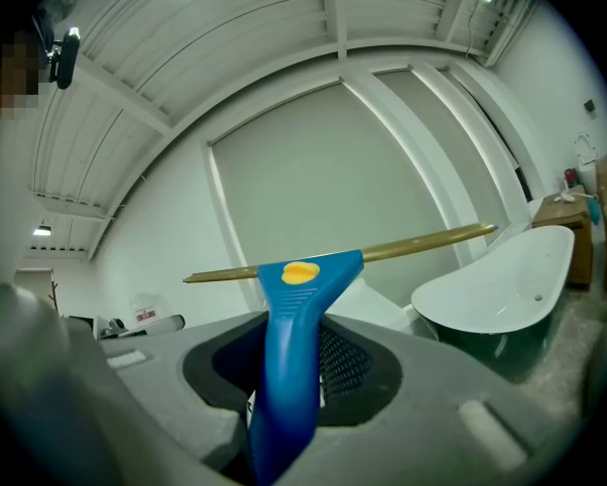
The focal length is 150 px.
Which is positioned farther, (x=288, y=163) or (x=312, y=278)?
(x=288, y=163)

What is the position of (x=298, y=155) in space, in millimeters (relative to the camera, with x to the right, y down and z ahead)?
(-35, -712, 1139)

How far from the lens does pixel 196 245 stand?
108.1cm

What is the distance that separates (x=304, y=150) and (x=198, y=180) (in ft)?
3.107

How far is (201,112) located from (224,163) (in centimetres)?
58.8

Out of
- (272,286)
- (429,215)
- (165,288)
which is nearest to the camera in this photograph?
(272,286)

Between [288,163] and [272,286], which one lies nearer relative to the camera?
[272,286]

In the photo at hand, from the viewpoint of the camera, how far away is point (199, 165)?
3.667 ft

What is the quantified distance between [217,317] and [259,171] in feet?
4.051

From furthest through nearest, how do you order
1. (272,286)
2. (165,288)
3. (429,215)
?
(165,288) > (429,215) > (272,286)

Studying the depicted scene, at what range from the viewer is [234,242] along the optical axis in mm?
1174

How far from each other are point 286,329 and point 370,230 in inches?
42.24

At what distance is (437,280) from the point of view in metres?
0.867

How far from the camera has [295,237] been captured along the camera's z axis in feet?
3.676

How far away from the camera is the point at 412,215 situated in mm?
982

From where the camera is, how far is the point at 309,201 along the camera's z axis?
1113 mm

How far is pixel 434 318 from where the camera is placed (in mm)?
553

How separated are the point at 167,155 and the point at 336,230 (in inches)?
78.04

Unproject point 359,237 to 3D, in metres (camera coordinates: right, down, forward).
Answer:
(0.397, -0.039, 1.045)

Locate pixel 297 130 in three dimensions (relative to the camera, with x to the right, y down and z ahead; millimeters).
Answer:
(-44, -983, 1150)

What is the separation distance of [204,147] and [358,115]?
4.893 ft

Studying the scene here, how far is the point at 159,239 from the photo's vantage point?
1.178 meters

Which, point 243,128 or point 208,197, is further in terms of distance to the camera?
point 243,128
